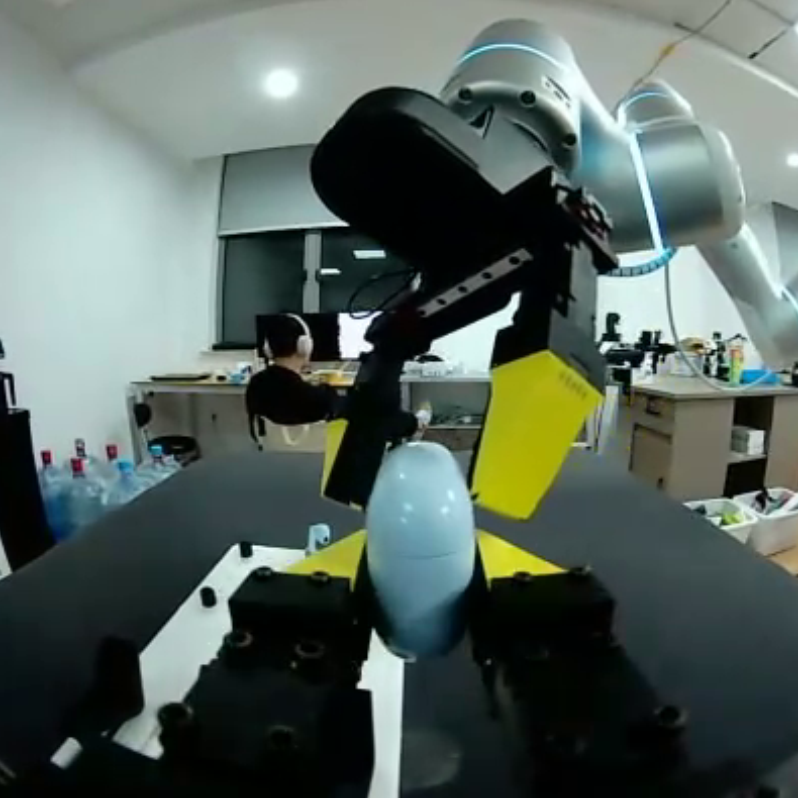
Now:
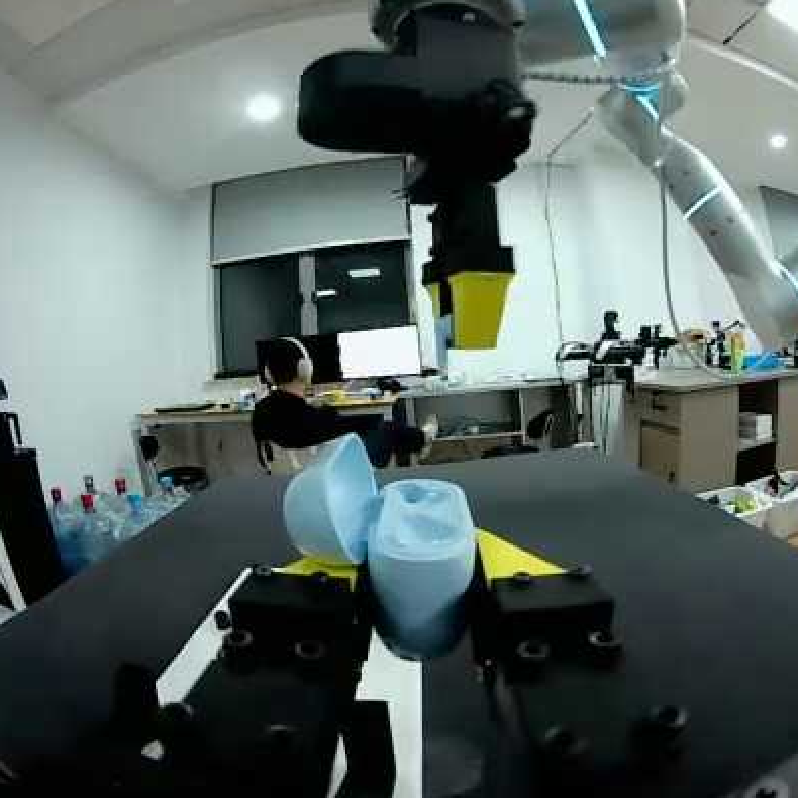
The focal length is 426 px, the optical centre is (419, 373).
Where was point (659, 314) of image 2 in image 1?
[660, 320]
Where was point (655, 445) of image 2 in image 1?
[646, 450]
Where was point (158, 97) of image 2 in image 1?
[176, 66]
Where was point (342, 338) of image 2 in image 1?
[343, 318]
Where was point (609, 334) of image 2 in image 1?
[609, 335]
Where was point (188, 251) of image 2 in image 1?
[195, 221]
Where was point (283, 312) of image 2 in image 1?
[287, 287]
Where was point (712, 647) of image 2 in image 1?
[693, 658]
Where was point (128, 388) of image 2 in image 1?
[125, 355]
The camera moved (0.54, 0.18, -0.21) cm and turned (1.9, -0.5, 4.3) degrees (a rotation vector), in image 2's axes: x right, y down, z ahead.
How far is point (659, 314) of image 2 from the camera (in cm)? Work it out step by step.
Match in image 1: (660, 320)
Lens distortion: too large to triangulate
Estimated depth ≈ 273.0 cm
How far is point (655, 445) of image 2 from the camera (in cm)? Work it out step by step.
Match in image 1: (646, 450)
Lens distortion: too large to triangulate
Estimated depth ≈ 167.6 cm
